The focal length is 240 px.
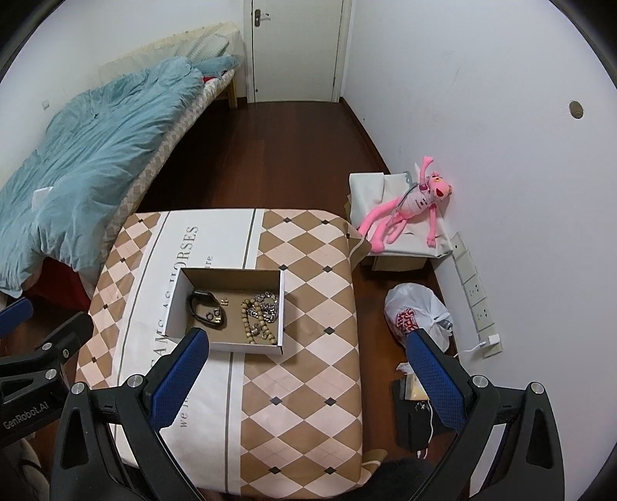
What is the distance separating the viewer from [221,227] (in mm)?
497

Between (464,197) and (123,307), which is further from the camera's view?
(464,197)

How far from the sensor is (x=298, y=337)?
0.379 metres

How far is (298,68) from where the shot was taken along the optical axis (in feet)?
5.587

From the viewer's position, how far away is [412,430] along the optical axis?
0.601 m

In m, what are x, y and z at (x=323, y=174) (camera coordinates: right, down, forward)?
(0.102, -0.516, 1.335)

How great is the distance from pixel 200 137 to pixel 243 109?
0.631 m

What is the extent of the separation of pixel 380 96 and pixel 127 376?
5.607 feet

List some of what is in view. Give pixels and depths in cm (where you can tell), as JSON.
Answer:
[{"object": "pink plush toy", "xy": [408, 204], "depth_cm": 82.6}, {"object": "patterned tablecloth", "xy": [308, 301], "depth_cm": 41.5}, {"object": "shallow cardboard box", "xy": [176, 297], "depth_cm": 33.9}, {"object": "white plastic bag", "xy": [417, 311], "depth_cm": 69.9}, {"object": "black watch band", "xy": [206, 310]}]

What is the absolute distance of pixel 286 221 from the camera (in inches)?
20.16

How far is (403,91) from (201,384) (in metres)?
1.380

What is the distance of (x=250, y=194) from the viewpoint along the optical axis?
1216mm

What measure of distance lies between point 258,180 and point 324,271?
1001 mm

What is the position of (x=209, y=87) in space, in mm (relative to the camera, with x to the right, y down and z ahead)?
(-609, -1108, 1114)

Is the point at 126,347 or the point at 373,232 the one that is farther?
the point at 373,232

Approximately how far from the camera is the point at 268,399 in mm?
320

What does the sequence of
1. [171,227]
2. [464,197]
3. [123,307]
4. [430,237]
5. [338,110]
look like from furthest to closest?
[338,110] > [430,237] > [464,197] > [171,227] > [123,307]

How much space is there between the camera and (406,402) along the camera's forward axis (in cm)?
66.4
